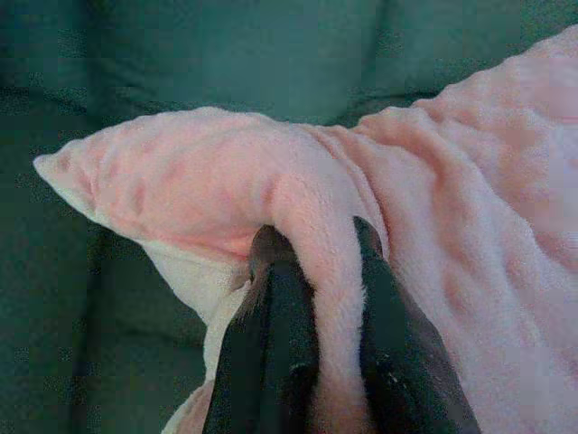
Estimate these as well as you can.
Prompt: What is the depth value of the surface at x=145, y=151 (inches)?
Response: 4.8 in, roughly.

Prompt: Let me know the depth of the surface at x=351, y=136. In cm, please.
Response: It's roughly 13.0 cm from the lens.

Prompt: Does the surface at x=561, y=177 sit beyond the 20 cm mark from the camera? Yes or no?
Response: no

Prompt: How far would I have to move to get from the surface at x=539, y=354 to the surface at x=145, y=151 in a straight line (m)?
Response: Estimated: 0.125 m.

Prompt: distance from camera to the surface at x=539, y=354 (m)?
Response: Around 0.083 m.

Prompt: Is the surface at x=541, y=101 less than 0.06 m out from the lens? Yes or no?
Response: no

